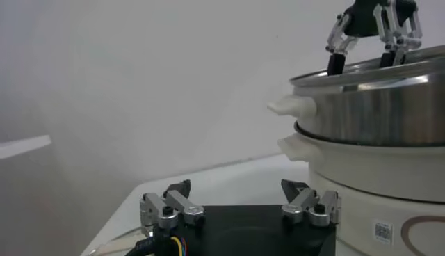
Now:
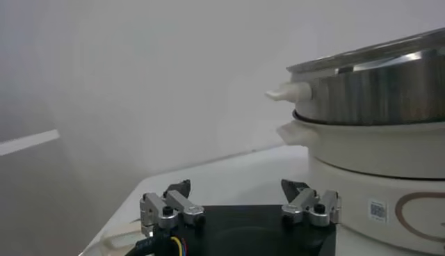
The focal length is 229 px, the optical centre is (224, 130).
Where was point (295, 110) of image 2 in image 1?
[297, 123]
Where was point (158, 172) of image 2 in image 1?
[154, 179]
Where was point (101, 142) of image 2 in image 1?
[96, 147]
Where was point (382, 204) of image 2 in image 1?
[387, 226]
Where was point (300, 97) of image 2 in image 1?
[304, 112]
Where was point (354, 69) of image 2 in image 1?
[359, 88]
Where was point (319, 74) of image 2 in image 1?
[323, 90]
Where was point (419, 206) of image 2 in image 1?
[424, 229]
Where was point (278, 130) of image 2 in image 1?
[279, 143]
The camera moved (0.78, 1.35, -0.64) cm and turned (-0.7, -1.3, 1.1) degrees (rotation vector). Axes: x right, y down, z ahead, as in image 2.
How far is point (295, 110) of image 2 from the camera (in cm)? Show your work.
Same point in image 1: (297, 123)
Lens distortion: small
With the camera's turn undone = (297, 123) rotated by (0.7, 1.3, -1.1) degrees = (303, 119)
Shift in y = 119 - 110 = 9 px, too small to triangulate
Depth: about 33.1 cm
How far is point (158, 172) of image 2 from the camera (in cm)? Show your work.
Same point in image 1: (154, 179)
Lens distortion: small
With the camera's turn undone = (154, 179) rotated by (0.7, 1.3, -1.1) degrees = (161, 177)
Shift in y = 177 - 172 = 5 px, too small to triangulate
Depth: about 68.7 cm
